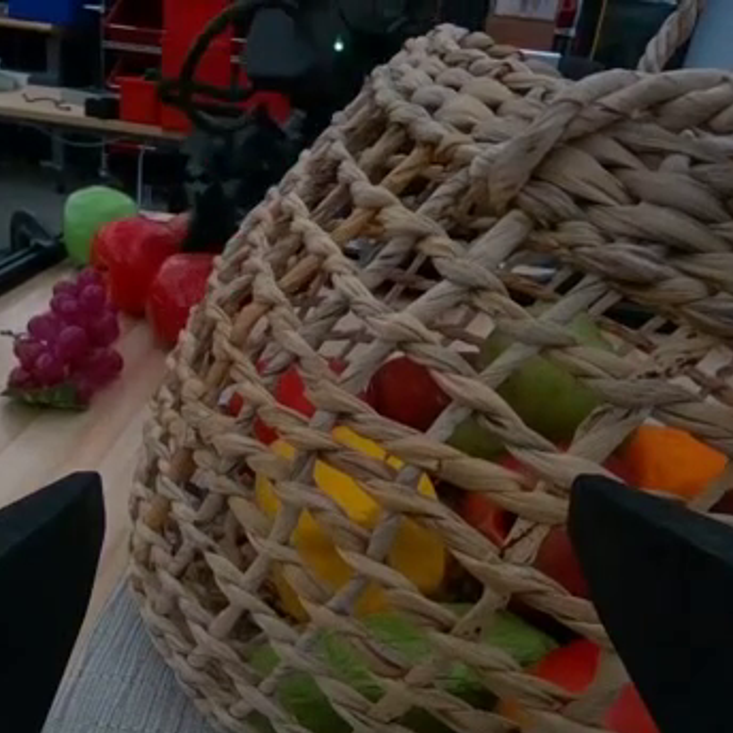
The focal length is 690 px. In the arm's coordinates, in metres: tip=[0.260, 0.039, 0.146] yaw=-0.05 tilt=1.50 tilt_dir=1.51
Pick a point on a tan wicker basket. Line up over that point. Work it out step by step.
Tan wicker basket: at (501, 190)
Spot straight below the gripper: below the image
Offset right in the image ≈ 0.029 m
Offset up in the image ≈ 0.054 m
Image right, in the arm's axes = (cos(yaw), sin(yaw)) = (cos(-0.05), sin(-0.05)) = (0.999, -0.050)
Image up, in the arm's axes = (-sin(yaw), cos(yaw)) = (0.050, 0.999)
Move = offset right * image right + offset up * image up = 0.029 * (0.999, -0.050) + 0.054 * (0.050, 0.999) = (0.032, 0.052) m
Goal = tip + move = (0.260, 0.039) + (0.032, 0.052) = (0.292, 0.091) m
Length of the move = sqrt(0.032^2 + 0.052^2) = 0.061 m
Already lined up (within 0.02 m)? 0.061 >= 0.02, so no
